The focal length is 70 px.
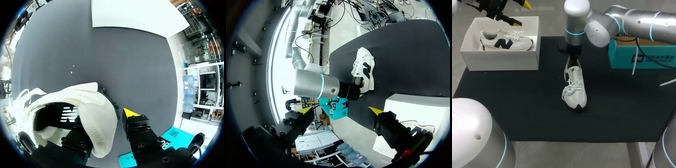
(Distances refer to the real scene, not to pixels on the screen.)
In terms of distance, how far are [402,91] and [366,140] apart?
1.786 m

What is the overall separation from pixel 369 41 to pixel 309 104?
9.929 ft

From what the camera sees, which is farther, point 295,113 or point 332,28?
point 332,28

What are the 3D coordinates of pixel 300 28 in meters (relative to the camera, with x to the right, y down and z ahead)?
(-2.064, -2.696, 2.625)

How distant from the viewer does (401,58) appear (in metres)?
0.263

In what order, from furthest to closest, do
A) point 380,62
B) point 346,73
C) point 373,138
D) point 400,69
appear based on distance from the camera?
point 373,138 > point 346,73 > point 380,62 > point 400,69

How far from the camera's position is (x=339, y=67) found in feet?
2.446

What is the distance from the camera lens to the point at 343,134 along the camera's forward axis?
218.9 cm

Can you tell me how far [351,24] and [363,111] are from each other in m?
2.104

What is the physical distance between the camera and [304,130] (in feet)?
0.227

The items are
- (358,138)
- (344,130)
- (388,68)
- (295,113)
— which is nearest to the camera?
(295,113)

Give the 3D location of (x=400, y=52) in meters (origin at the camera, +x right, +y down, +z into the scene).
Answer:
(0.304, -0.144, 0.258)

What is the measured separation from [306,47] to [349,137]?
408.7cm

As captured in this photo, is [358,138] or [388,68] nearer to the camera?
[388,68]

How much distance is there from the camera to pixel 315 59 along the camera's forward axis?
334.4 cm

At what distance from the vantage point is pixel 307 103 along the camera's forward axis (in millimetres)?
2546

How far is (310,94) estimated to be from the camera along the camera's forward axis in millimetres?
240

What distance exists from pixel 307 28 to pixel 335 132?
207.79 inches

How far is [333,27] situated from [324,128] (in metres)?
4.428

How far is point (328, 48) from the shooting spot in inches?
112.08

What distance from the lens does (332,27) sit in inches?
98.48

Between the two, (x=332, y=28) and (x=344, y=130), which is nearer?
(x=344, y=130)

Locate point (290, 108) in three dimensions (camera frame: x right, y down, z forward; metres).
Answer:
(-1.779, 0.936, 2.028)
